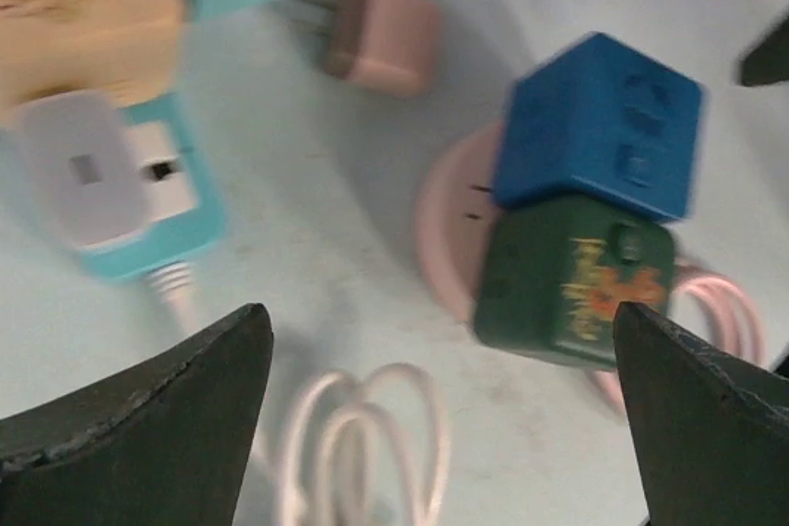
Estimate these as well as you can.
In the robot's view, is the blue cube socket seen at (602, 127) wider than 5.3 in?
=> no
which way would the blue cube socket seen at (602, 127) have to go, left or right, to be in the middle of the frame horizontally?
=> left
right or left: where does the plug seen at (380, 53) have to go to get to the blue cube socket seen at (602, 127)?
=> right
